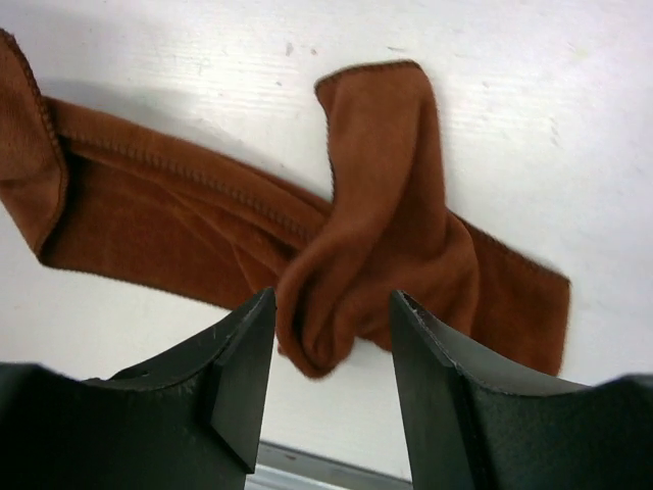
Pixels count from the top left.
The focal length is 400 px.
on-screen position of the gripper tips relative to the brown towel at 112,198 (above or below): below
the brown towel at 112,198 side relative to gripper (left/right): left
